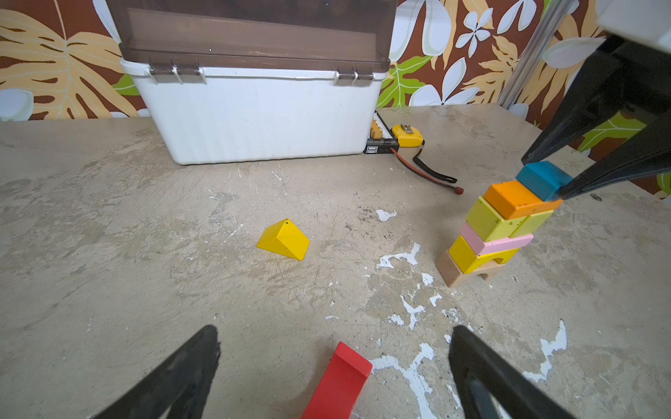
Give the 3D distance separating the pink slab near (483, 248) and the white box near (259, 114).
a. 16.0 centimeters b. 30.7 centimeters
Answer: b
How long is the white box near (259, 114), as best you can tell?
a. 30.4 centimeters b. 16.1 centimeters
Answer: a
Please work out how wide the white box near (259, 114) is.
a. 12.7 centimeters b. 6.8 centimeters c. 23.7 centimeters
Answer: a
